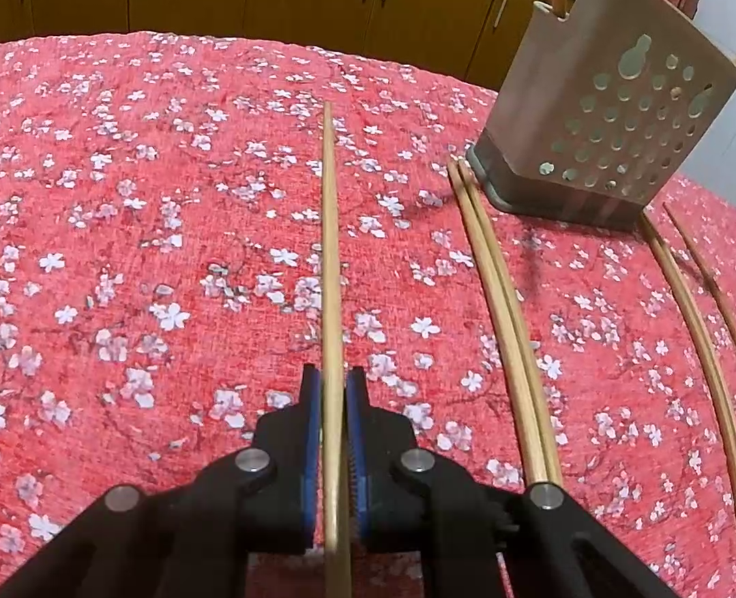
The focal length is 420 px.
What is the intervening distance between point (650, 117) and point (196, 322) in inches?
9.45

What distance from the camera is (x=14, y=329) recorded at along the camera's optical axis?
0.355 feet

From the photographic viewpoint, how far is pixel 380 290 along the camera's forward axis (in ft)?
0.54

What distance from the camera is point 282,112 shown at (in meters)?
0.22

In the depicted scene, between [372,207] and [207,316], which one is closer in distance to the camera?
[207,316]

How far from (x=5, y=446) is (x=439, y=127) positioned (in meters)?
0.28

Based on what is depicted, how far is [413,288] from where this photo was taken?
0.553 ft

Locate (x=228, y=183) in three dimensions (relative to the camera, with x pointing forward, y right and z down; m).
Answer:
(0.177, -0.063, -0.052)

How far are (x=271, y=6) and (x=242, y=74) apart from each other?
3.538ft

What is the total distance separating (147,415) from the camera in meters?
0.11

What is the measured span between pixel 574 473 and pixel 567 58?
6.87 inches

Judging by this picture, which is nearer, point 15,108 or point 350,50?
point 15,108

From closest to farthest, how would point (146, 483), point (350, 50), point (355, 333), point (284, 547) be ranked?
point (284, 547) < point (146, 483) < point (355, 333) < point (350, 50)

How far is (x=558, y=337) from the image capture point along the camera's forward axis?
0.17 metres

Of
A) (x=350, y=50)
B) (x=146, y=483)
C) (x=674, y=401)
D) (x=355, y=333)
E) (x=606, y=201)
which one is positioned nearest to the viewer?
(x=146, y=483)

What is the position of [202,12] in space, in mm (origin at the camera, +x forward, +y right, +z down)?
(984, -486, -872)

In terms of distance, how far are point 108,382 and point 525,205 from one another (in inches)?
8.59

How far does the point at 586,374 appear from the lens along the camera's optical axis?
6.53 inches

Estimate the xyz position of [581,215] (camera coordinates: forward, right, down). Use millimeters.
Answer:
(234, 134, -50)

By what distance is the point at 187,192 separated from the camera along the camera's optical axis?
167 millimetres

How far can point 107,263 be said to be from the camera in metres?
0.14

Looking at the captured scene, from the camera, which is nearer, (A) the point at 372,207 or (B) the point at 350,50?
(A) the point at 372,207

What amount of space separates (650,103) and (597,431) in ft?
0.54
